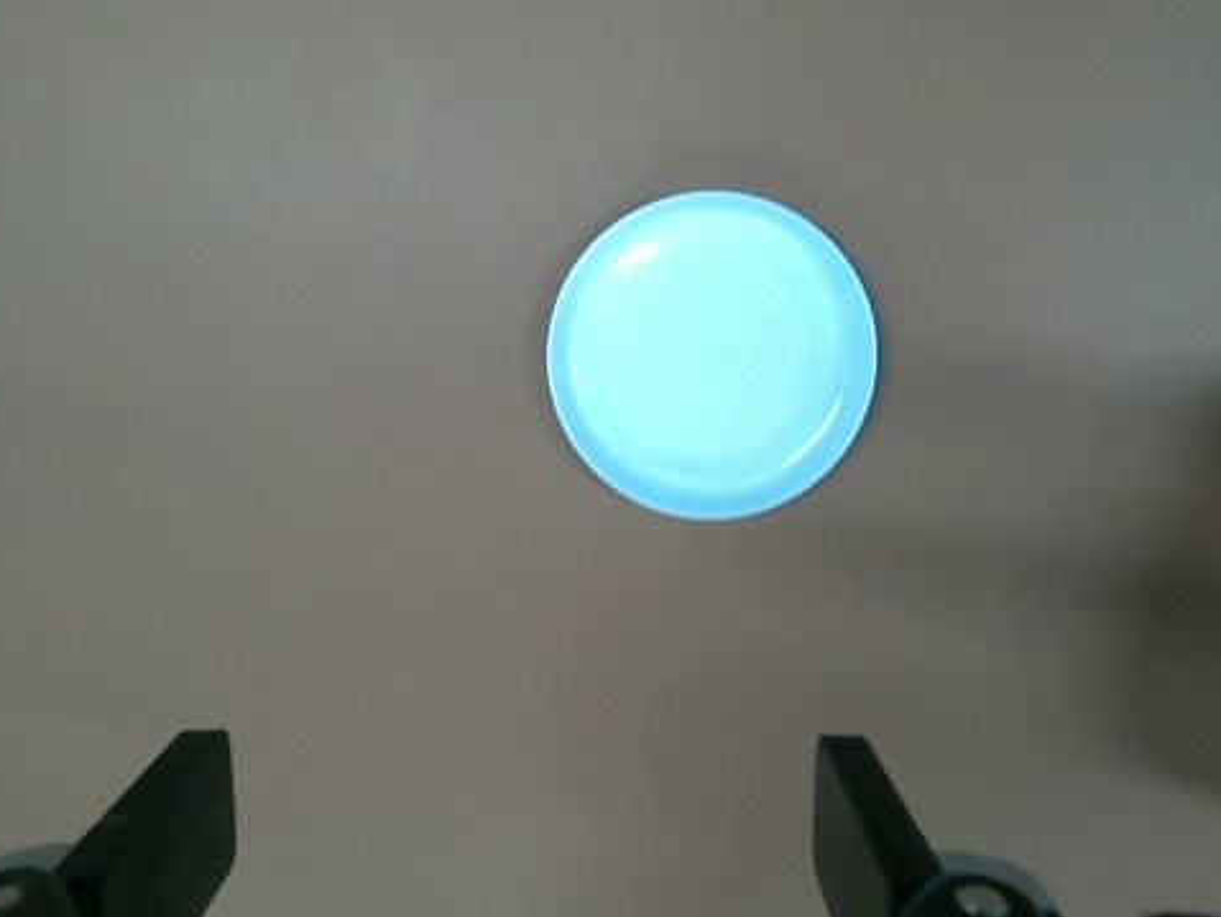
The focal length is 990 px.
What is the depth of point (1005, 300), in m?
0.555
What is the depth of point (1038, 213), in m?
0.546
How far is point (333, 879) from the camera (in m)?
0.669
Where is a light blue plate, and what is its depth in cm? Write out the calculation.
Position in the image: (711, 353)
Edges: (596, 238), (829, 471)
Size in the image = sqrt((829 - 596)**2 + (471 - 238)**2) = 330 px
Actual size ~ 18.9 cm
Distance = focal length * actual size / size in the image = 990 * 18.9 / 330 = 56.7 cm
